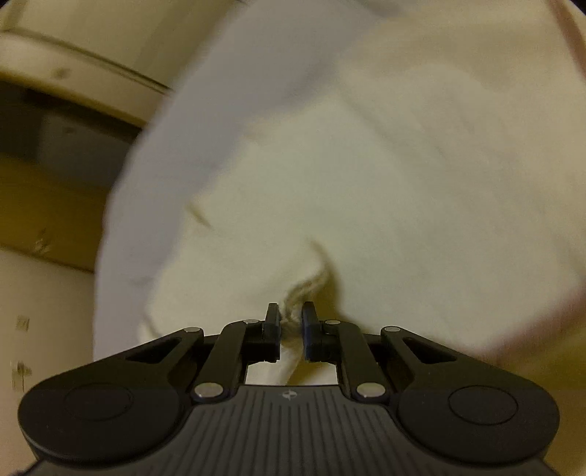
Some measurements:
Input: How far away does the spot at x=466, y=404 sit from the point where this was shot?
Output: approximately 0.046m
Input: Which is nearest the camera out of the spot at x=270, y=40 and the spot at x=235, y=24?
Output: the spot at x=270, y=40
Input: Tell me how far into the scene the spot at x=182, y=277 sits, measured from the camera.
Output: approximately 0.299m
Input: What's the camera's distance to the spot at x=193, y=341?
Output: approximately 0.082m
Input: Pick the nearer of the spot at x=160, y=300 and the spot at x=248, y=36.
Output: the spot at x=160, y=300
Input: If you measured straight from the spot at x=235, y=24 to the spot at x=270, y=40 with a ruler, what would you get?
Output: approximately 0.358m
